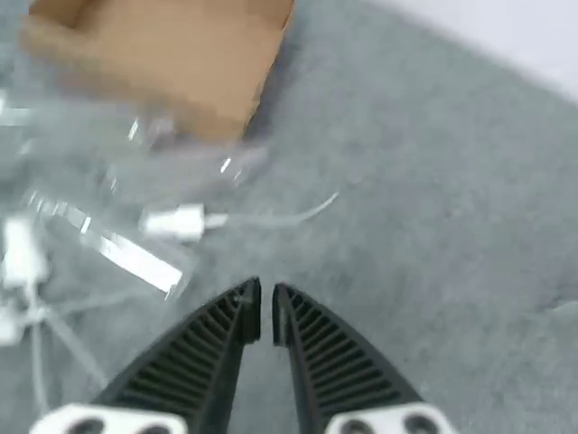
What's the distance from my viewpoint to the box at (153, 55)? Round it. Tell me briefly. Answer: The estimated depth of the box at (153, 55) from the camera is 35 cm.
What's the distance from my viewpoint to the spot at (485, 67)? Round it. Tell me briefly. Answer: The estimated depth of the spot at (485, 67) from the camera is 50 cm.
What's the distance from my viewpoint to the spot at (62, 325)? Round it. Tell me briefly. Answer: The estimated depth of the spot at (62, 325) from the camera is 27 cm.
